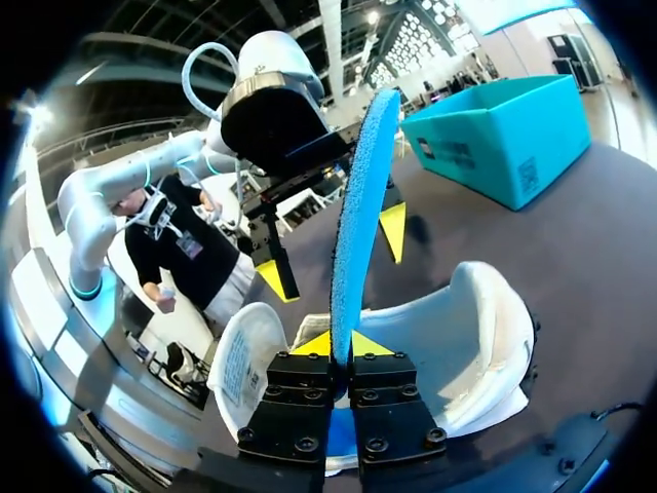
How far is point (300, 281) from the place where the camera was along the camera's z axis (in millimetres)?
469

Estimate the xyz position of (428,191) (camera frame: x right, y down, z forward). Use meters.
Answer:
(0.180, -0.129, 0.418)

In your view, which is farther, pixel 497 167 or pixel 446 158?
pixel 446 158

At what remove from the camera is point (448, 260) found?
0.25 metres

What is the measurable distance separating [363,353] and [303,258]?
0.49 meters

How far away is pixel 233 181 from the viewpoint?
182.43 inches

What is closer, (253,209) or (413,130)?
(253,209)

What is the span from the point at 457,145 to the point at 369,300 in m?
0.28

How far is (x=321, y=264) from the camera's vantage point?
0.47 metres

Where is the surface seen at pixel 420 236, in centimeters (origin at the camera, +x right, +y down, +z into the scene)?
(12.3, -2.5, 32.8)

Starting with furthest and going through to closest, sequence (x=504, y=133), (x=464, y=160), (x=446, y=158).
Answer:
(x=446, y=158) > (x=464, y=160) > (x=504, y=133)

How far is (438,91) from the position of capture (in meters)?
4.75

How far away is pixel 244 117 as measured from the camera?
0.11 meters

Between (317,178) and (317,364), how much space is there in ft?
0.51

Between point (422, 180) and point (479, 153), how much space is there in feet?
0.80

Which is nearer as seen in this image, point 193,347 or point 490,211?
point 490,211

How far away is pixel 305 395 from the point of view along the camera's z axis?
6.5 centimetres

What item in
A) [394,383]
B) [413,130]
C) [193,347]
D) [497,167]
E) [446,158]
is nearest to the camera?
[394,383]

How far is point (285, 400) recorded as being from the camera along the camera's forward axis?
0.06 meters

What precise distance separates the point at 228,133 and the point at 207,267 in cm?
95.5

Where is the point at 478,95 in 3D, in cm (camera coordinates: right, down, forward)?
(39.1, -45.4, 40.3)

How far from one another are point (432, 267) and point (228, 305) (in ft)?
3.19

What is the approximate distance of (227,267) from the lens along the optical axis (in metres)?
0.95
